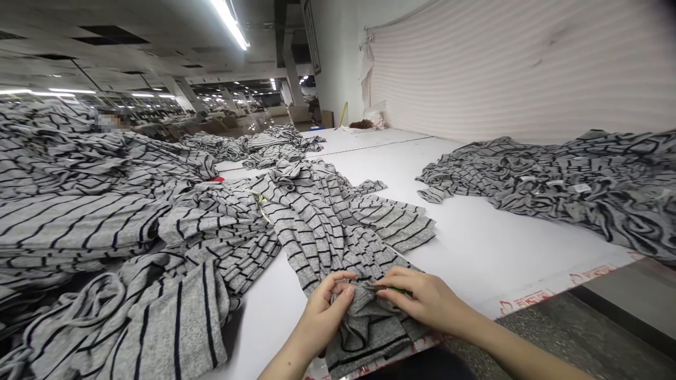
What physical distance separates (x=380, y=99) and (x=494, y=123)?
1344 mm

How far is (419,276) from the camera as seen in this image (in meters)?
0.248

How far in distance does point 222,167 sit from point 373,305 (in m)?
1.381

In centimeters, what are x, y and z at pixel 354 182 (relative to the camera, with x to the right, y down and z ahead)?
(8.3, -5.2, 79.4)

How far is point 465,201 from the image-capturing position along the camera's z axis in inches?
23.96

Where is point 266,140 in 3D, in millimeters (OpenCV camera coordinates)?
(-561, -526, 1297)

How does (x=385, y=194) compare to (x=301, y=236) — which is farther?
(x=385, y=194)

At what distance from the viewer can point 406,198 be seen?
0.645m

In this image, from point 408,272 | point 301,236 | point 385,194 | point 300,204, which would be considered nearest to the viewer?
point 408,272

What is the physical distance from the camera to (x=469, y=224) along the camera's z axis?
504mm

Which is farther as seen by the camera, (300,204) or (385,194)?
(385,194)

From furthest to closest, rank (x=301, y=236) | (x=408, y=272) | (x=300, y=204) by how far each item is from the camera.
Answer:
(x=300, y=204)
(x=301, y=236)
(x=408, y=272)

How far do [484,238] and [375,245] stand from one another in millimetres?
306

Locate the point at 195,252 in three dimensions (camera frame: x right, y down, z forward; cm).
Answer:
(-32.2, 18.7, 37.3)

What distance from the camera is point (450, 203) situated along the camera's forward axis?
0.606m

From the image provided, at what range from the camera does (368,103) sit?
2.108 meters

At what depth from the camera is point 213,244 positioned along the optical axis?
39.1 centimetres

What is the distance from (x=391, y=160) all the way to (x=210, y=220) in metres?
0.970

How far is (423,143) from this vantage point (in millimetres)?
1316

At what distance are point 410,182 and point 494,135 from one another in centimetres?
76.0

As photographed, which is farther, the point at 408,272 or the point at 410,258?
the point at 410,258

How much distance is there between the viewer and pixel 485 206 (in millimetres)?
578

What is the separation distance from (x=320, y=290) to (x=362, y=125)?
1972 mm
